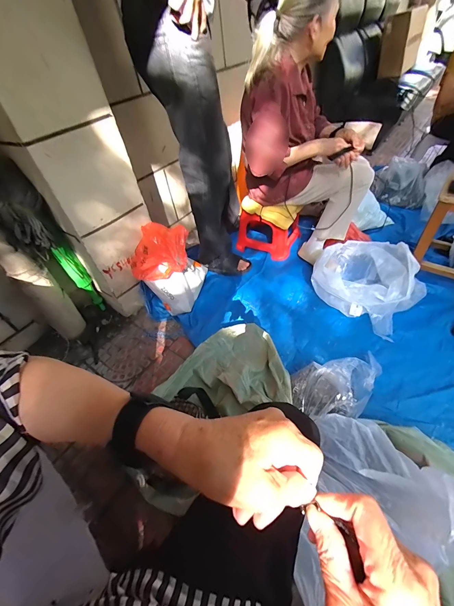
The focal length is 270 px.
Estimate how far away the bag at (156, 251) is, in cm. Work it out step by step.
Edge pixels: (151, 221), (151, 281)
Physical size ≈ 23.9 cm
Size in the image = 281 - 221 = 60 px
Distance from the camera = focal length * physical size / size in the image = 270 * 23.9 / 60 = 107.5 cm
